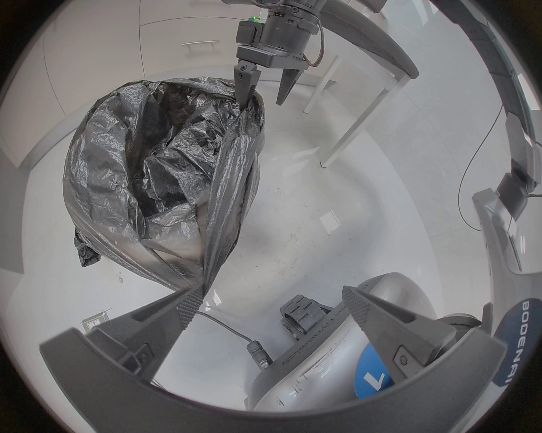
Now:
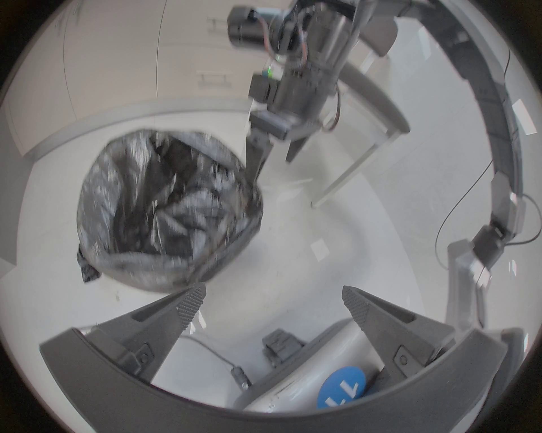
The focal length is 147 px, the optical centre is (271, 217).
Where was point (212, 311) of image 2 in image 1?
[223, 284]
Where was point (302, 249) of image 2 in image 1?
[315, 210]
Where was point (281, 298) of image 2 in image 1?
[297, 263]
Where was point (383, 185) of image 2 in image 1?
[393, 146]
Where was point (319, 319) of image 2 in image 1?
[339, 284]
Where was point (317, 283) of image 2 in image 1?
[334, 246]
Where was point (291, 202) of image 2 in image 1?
[299, 163]
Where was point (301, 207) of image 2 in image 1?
[309, 167]
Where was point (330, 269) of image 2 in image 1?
[346, 230]
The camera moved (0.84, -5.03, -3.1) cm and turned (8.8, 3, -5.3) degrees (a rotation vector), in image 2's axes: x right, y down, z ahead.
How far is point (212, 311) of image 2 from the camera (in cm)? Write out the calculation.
In image 1: (223, 284)
Lens distortion: too large to triangulate
Depth ~ 32.0 cm
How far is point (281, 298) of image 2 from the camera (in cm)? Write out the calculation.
In image 1: (297, 263)
Lens distortion: too large to triangulate
Depth ~ 40.7 cm
